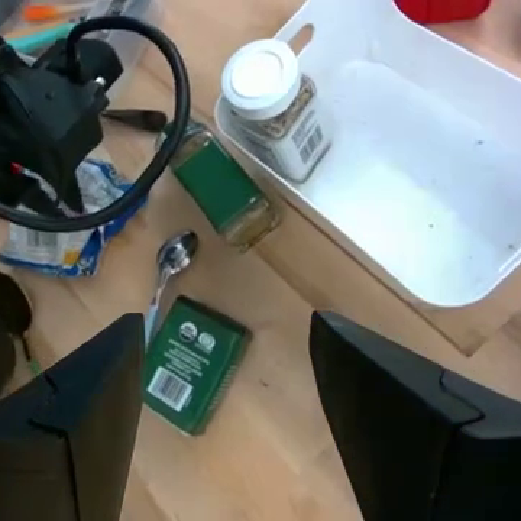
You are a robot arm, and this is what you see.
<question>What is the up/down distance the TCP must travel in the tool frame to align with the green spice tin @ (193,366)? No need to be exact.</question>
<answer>down 13 centimetres</answer>
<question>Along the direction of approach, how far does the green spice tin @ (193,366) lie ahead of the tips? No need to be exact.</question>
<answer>approx. 18 centimetres</answer>
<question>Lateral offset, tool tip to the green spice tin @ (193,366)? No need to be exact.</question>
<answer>left 1 centimetre</answer>
